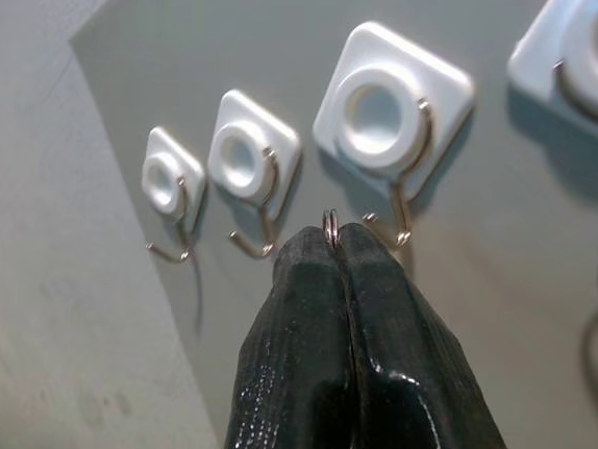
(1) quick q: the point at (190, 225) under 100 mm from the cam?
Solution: nope
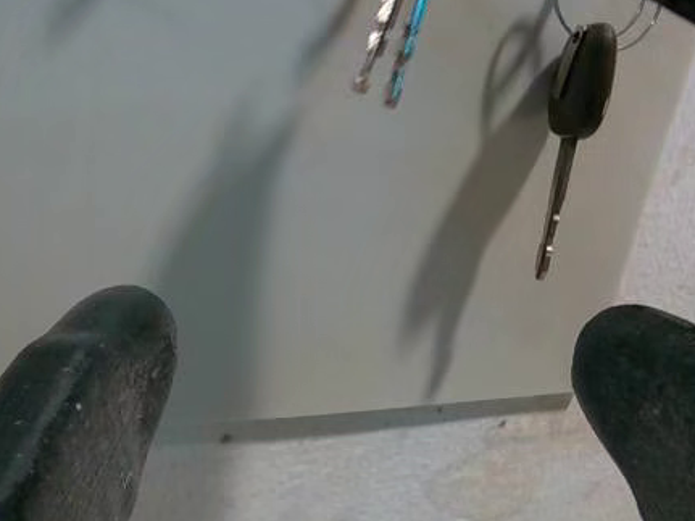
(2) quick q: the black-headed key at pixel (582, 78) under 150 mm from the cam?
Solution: nope
